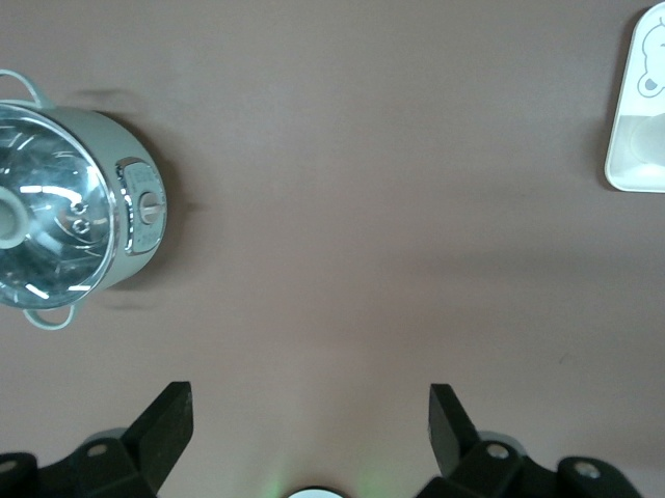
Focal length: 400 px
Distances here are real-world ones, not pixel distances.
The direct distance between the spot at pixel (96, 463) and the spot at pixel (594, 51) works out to 0.628 meters.
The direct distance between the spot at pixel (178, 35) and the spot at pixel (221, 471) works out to 0.695 meters.
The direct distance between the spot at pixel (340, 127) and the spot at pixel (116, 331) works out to 0.479 meters.
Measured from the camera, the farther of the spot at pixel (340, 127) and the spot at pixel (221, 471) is the spot at pixel (221, 471).
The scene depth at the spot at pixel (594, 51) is 0.496 meters.
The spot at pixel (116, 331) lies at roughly 0.648 meters from the camera.
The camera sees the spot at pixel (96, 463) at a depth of 0.099 meters.
